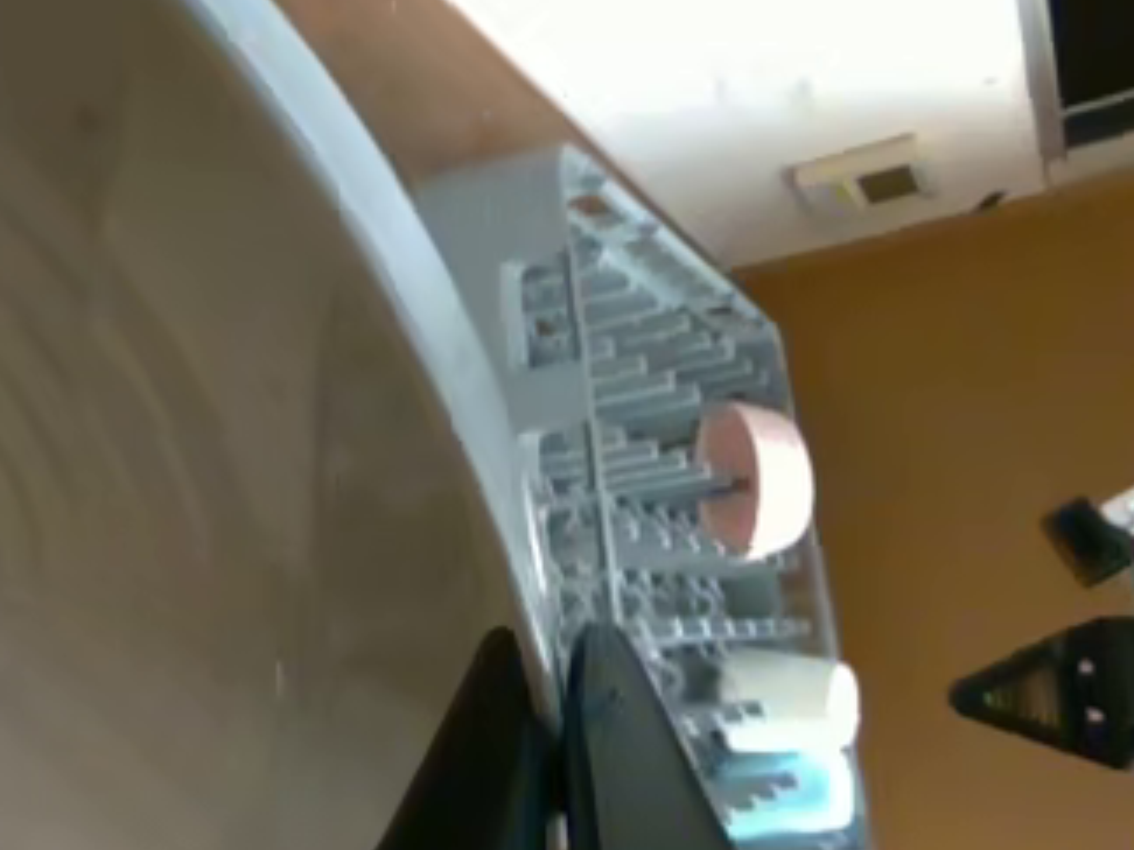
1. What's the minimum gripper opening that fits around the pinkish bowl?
7.1 centimetres.
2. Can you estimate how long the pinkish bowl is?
10.4 centimetres.
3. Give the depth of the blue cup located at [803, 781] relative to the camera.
81.5 centimetres.
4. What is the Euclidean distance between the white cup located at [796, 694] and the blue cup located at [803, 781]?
7.5 centimetres.
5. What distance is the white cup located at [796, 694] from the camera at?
79.5 centimetres.
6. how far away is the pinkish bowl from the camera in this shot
78.5 centimetres.
